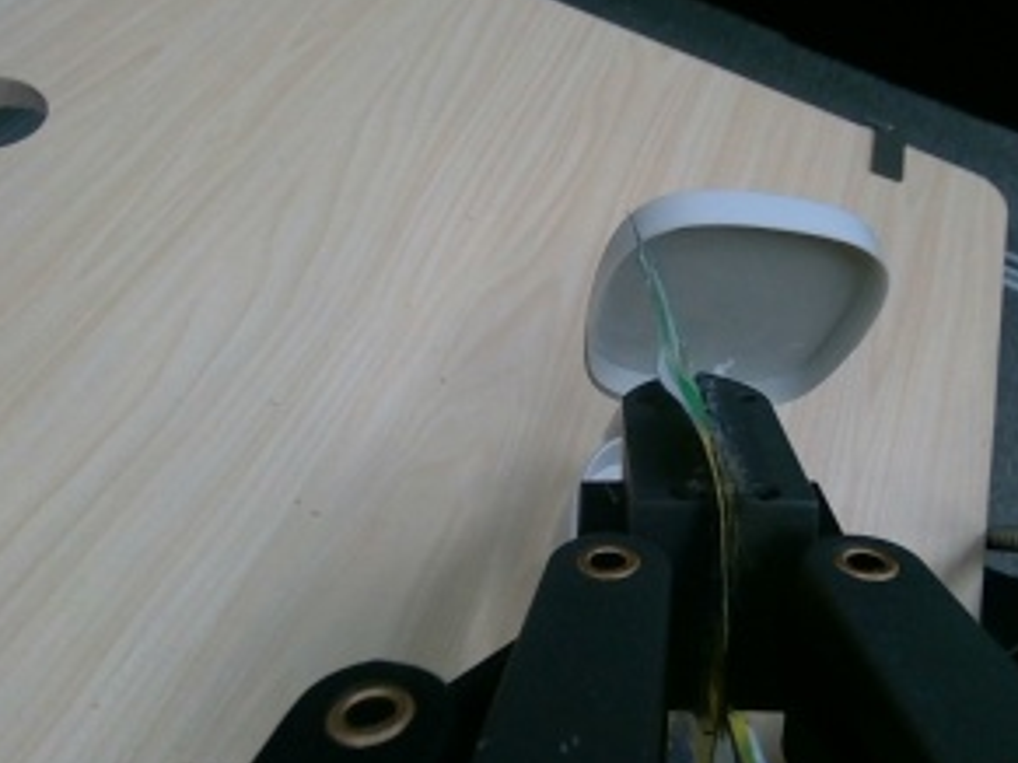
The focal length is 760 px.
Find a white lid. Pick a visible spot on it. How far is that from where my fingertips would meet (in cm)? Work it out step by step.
Where the fingertips would meet: pixel (691, 435), depth: about 11.2 cm
White lid: pixel (757, 306), depth: about 20.4 cm
Ahead = object depth - fingertip depth = 20.4 - 11.2 = 9.2 cm
Right of the fingertips: about 2.6 cm
Down from the fingertips: about -2.9 cm
Total distance = sqrt(ahead^2 + right^2 + down^2) = sqrt(9.2^2 + 2.6^2 + (-2.9)^2) = 10.0 cm
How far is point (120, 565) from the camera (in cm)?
27.1
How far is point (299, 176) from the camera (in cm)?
37.6
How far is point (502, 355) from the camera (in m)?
0.349
